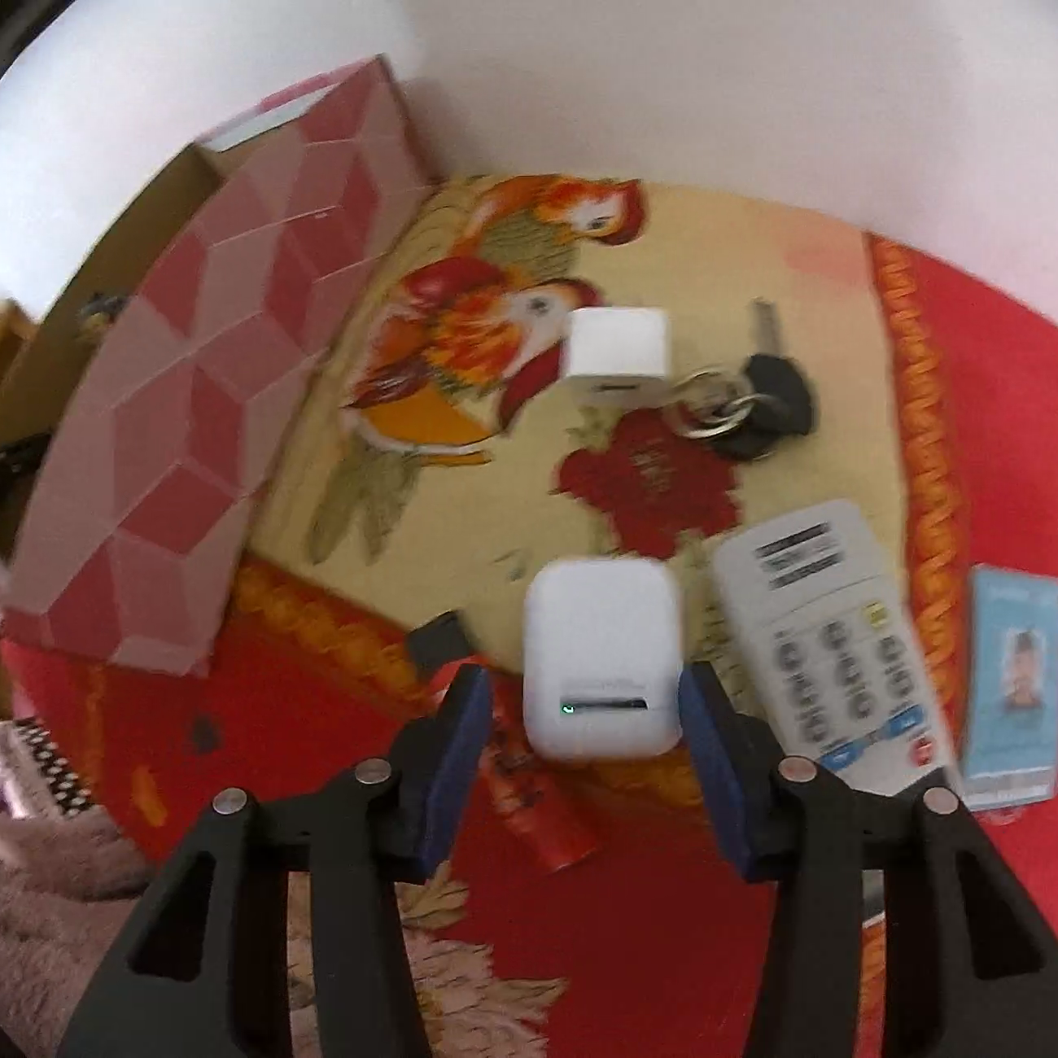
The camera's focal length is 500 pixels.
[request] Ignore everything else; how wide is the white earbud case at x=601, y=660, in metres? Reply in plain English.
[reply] The estimated width of the white earbud case at x=601, y=660 is 0.040 m.
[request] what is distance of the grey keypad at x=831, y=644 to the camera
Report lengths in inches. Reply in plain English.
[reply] Along the camera's viewing axis, the grey keypad at x=831, y=644 is 5.1 in out.
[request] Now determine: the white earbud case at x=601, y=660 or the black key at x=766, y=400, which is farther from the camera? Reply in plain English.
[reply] Measured from the camera, the farther of the white earbud case at x=601, y=660 and the black key at x=766, y=400 is the black key.
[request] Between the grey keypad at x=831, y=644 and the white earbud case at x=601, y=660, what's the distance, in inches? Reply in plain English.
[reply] As the crow flies, the grey keypad at x=831, y=644 to the white earbud case at x=601, y=660 is 2.6 in.
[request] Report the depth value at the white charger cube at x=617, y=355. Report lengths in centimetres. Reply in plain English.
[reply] The white charger cube at x=617, y=355 has a depth from the camera of 15.8 cm.
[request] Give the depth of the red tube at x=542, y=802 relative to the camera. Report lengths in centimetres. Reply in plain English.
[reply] The distance between the lens and the red tube at x=542, y=802 is 13.0 cm.
